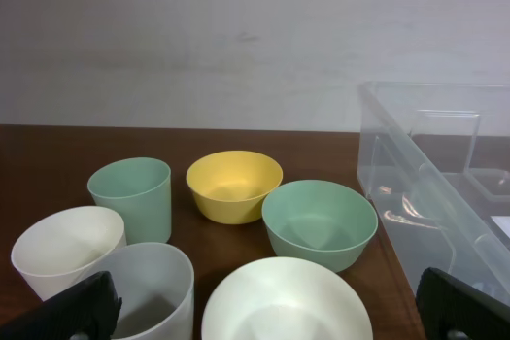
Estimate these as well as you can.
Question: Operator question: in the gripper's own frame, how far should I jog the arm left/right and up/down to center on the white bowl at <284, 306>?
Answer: Right: 1.2cm, then down: 15.1cm.

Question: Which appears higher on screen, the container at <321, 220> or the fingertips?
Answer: The container at <321, 220>.

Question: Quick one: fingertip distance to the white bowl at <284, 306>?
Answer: Around 19.7cm.

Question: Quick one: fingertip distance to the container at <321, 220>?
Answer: Around 29.9cm.

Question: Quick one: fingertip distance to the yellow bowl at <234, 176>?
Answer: Around 35.7cm.

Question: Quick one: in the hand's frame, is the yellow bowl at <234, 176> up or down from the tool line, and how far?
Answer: Down: 12.5cm.

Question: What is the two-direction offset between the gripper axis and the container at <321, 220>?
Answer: Right: 6.1cm, then down: 14.7cm.

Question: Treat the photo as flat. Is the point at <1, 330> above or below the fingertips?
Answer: Below.

